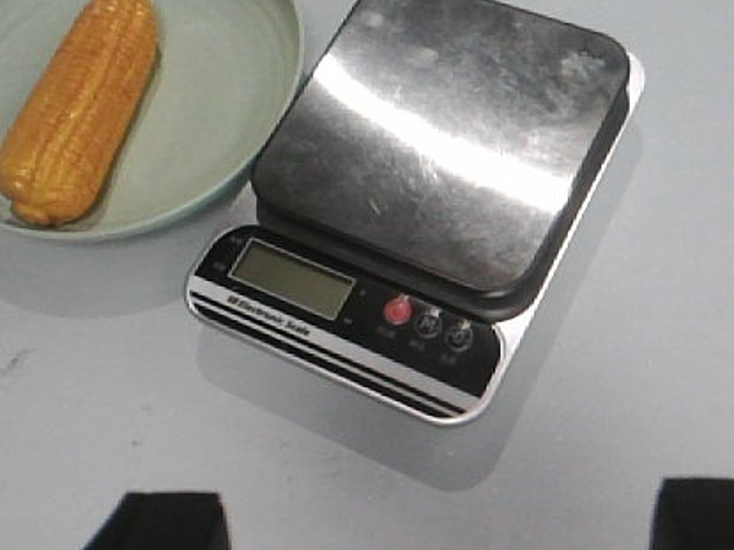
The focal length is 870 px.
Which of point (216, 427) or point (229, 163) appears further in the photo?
point (229, 163)

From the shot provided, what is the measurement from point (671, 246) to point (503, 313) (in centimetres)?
9.2

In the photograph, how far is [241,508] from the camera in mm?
364

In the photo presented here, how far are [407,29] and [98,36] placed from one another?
150 mm

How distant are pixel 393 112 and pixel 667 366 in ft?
0.542

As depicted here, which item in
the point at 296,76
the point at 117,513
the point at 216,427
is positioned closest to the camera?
the point at 117,513

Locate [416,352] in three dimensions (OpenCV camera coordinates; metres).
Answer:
(0.020, 0.032, 0.357)

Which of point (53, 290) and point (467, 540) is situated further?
point (53, 290)

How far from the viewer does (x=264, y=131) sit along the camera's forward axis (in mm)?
438

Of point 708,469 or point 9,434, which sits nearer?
point 708,469

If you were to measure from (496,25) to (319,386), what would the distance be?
0.187 meters

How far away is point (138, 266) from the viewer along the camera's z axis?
0.428 m

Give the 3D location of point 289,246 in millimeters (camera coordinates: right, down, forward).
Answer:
(-34, -12, 390)

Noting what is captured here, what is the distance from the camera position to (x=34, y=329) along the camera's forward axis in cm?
42.0

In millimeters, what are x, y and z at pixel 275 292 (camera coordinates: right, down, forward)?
(-40, 8, 381)

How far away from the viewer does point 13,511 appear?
37.9 cm

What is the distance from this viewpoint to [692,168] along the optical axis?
1.333 ft

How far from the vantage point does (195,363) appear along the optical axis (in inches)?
15.70

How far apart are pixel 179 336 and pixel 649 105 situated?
0.253m

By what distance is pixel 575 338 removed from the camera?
37.4cm

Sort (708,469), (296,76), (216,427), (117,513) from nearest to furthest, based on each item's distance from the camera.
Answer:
1. (117,513)
2. (708,469)
3. (216,427)
4. (296,76)

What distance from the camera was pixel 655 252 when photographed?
0.389 meters

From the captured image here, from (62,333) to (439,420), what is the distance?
18.8cm
